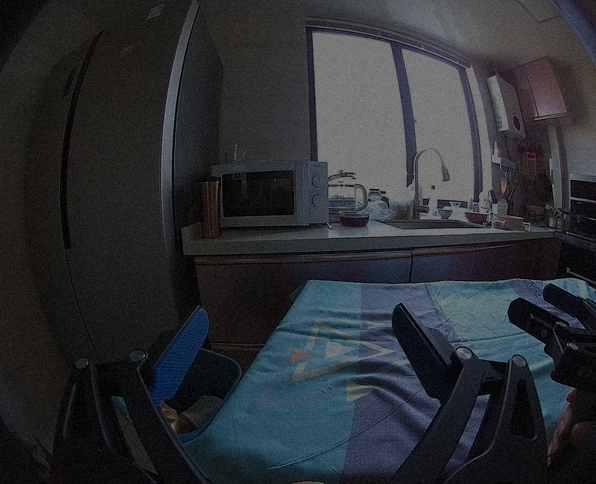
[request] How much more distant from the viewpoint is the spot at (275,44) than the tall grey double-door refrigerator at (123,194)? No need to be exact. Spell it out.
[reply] five hundred eight millimetres
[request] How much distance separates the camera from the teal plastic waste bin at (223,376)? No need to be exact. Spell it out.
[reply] three hundred forty-one millimetres
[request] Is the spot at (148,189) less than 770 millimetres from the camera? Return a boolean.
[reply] true
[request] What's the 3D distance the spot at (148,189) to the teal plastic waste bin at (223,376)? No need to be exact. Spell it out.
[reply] five hundred seventeen millimetres
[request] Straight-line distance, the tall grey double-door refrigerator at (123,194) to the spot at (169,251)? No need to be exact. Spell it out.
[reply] two hundred thirty-three millimetres
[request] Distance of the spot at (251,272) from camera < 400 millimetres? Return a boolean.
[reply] false
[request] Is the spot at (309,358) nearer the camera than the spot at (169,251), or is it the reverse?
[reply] the spot at (309,358)
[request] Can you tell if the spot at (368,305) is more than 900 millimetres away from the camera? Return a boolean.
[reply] false
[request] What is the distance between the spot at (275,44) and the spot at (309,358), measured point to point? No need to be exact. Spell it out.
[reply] one thousand five hundred seventy-three millimetres
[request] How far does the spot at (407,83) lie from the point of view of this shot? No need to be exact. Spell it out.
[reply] one thousand two hundred forty-four millimetres
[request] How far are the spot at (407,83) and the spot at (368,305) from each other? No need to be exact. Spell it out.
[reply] one thousand six hundred forty-nine millimetres
